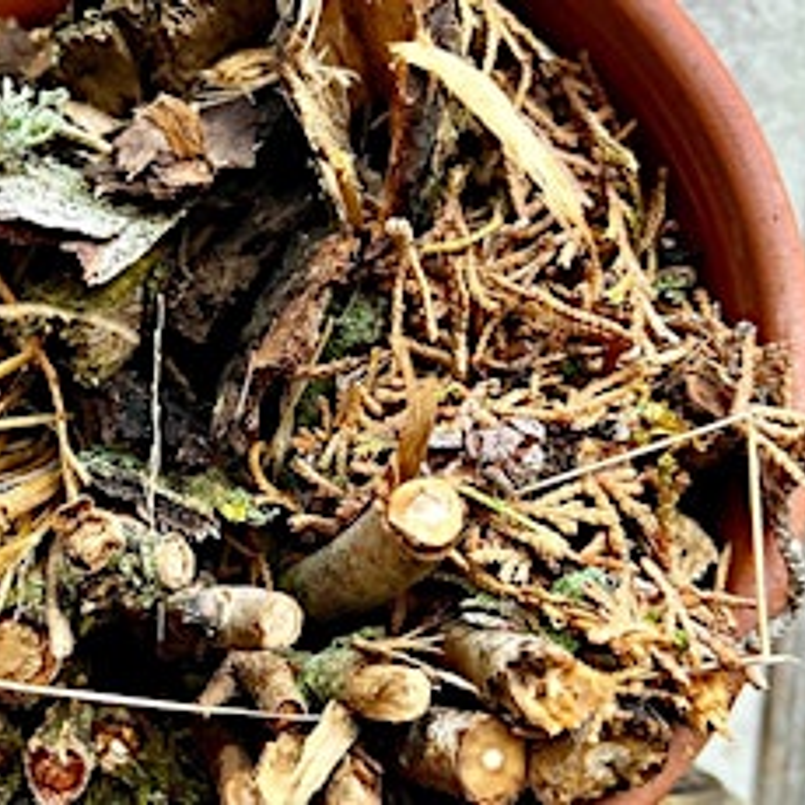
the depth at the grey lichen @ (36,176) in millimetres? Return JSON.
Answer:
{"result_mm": 584}
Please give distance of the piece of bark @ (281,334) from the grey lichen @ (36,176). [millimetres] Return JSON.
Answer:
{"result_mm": 65}
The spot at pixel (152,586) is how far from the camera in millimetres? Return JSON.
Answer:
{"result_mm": 559}
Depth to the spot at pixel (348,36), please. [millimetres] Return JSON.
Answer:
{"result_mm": 584}
